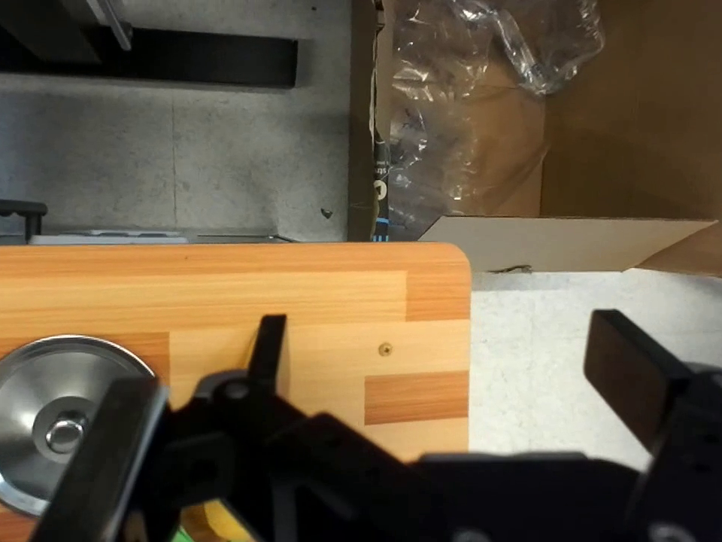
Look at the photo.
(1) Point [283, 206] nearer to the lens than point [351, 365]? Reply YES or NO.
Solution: NO
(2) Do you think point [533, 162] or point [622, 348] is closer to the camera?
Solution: point [622, 348]
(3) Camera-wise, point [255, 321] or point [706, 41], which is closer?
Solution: point [255, 321]
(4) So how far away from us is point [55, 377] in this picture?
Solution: 27.4 centimetres
